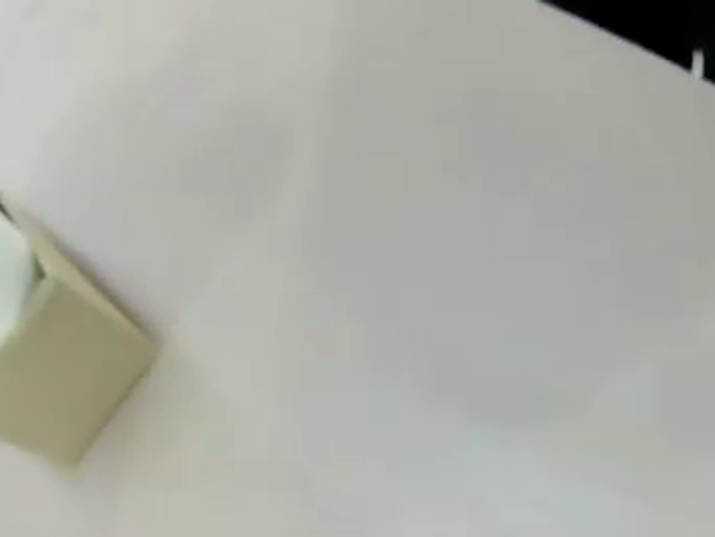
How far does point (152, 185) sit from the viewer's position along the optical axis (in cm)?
45.4

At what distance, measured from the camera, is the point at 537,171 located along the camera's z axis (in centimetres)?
37.3

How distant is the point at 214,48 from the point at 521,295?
0.28m

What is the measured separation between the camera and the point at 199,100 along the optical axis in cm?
47.6

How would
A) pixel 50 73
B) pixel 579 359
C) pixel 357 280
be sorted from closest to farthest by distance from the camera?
1. pixel 579 359
2. pixel 357 280
3. pixel 50 73

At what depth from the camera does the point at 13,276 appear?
12.50 inches

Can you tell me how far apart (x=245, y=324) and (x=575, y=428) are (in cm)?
17.3

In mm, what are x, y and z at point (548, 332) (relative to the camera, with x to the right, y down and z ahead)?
(85, 28, 331)

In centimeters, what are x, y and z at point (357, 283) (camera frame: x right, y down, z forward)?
(0.0, 0.7, 37.5)

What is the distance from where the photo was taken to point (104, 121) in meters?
0.50

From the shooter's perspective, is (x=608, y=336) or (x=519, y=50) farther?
(x=519, y=50)

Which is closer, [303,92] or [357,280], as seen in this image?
[357,280]

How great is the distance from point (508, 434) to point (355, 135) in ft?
0.63

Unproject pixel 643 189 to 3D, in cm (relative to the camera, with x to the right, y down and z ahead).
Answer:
(13.8, -4.1, 35.0)

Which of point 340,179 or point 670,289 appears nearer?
point 670,289

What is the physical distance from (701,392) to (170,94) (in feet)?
1.23

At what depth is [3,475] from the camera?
1.294ft

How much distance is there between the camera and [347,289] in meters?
0.38

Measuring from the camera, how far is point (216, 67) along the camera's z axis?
0.49 m

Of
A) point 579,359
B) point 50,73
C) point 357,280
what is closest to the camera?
point 579,359

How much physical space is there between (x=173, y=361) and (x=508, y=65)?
244 mm

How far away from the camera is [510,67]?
1.347 feet

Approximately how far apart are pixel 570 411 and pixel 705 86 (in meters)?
0.19
